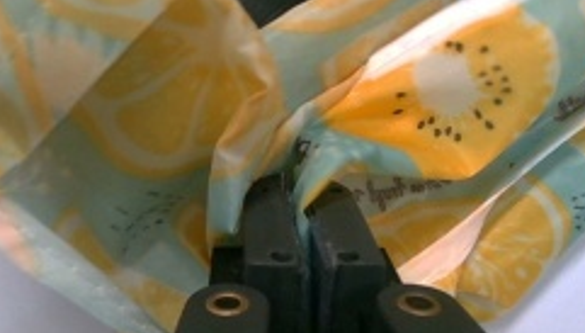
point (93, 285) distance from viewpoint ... 4 inches.
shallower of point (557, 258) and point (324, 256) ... Point (324, 256).
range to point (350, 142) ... 4 inches.
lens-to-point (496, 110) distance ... 4 inches.
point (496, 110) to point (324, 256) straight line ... 2 inches.
